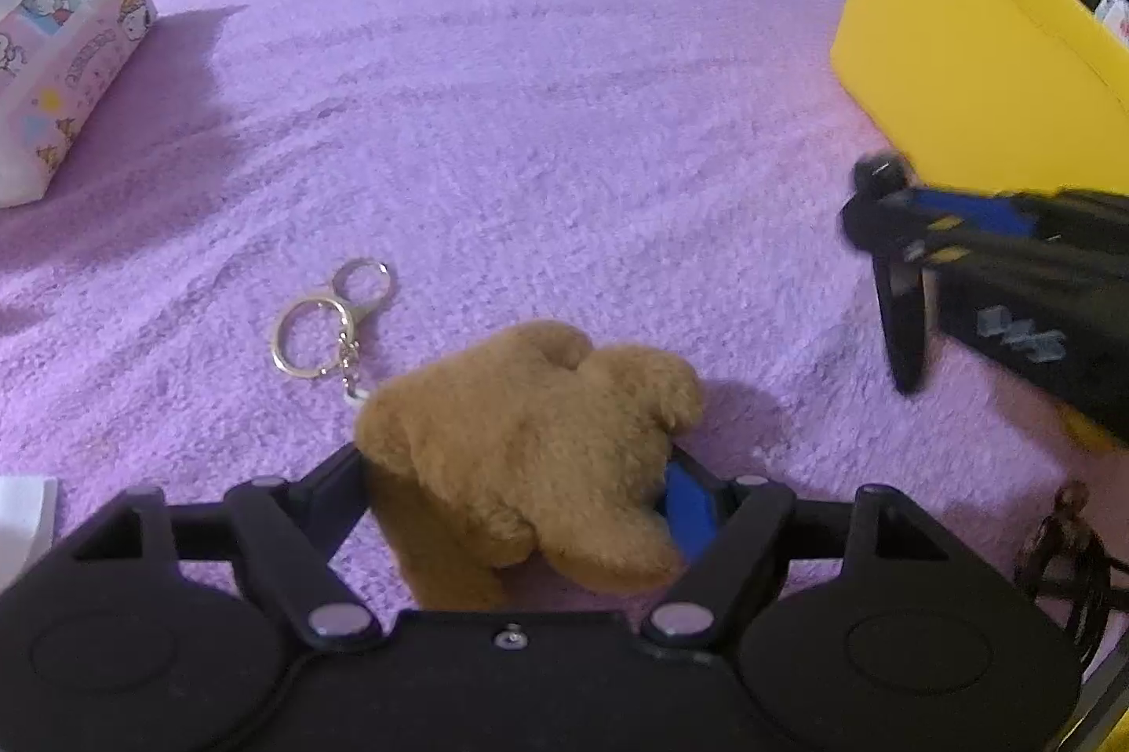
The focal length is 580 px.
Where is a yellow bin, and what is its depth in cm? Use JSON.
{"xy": [974, 60], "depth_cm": 17.6}
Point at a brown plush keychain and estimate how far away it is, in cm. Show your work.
Pixel: (526, 443)
Edges: (368, 481), (669, 447)
Apparent size = √((669 - 368)² + (481 - 447)²) = 303 px
Physical size ≈ 6.9 cm
Distance = focal length · physical size / apparent size = 580 · 6.9 / 303 = 13.2 cm
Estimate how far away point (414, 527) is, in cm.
12.5
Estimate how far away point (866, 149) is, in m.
0.245
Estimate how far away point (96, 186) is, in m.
0.210
